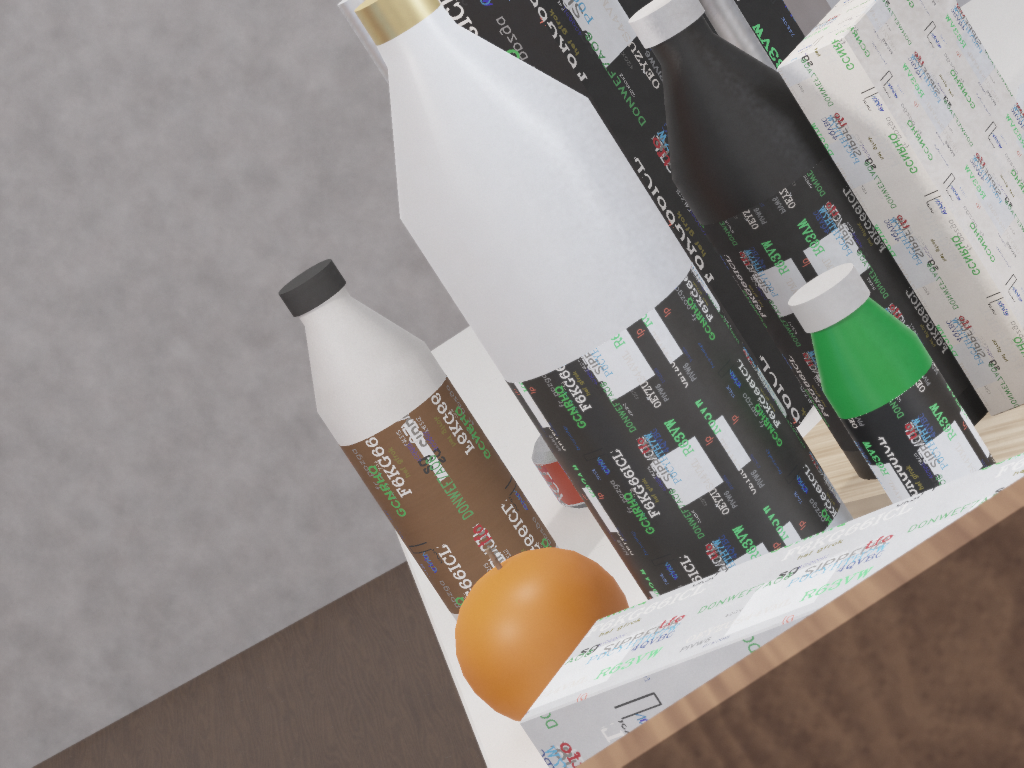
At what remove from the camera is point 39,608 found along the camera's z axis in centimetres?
534.6

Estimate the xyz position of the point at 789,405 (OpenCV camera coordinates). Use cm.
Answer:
(13.4, 1.0, 174.8)

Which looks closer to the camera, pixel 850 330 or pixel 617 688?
pixel 617 688

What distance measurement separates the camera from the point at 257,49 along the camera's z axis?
5.020m

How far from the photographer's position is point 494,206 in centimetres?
139.3

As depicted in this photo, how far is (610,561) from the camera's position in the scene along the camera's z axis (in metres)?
1.730

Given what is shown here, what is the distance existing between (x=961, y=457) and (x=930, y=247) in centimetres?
12.1

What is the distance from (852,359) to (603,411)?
0.100 m

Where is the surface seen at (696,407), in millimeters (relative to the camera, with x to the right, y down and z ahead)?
(72, 9, 1416)

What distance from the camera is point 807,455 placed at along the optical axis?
1.452 m

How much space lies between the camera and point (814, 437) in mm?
1671

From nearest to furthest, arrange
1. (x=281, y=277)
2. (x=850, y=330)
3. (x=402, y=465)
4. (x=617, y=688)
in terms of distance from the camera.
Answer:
(x=617, y=688) < (x=850, y=330) < (x=402, y=465) < (x=281, y=277)

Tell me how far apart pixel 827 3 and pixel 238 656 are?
262.0 cm

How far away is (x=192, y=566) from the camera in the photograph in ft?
17.355

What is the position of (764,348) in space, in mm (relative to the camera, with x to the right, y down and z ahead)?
(122, -17, 1749)

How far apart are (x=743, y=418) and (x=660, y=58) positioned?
7.32 inches

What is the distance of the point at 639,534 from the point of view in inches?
56.52

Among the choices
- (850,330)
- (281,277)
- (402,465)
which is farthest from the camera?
(281,277)

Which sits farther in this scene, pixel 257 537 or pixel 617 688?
pixel 257 537

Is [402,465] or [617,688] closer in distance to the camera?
[617,688]

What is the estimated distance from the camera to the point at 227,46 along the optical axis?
16.485ft

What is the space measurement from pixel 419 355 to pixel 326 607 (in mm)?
3574

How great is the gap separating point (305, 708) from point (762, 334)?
3154 millimetres
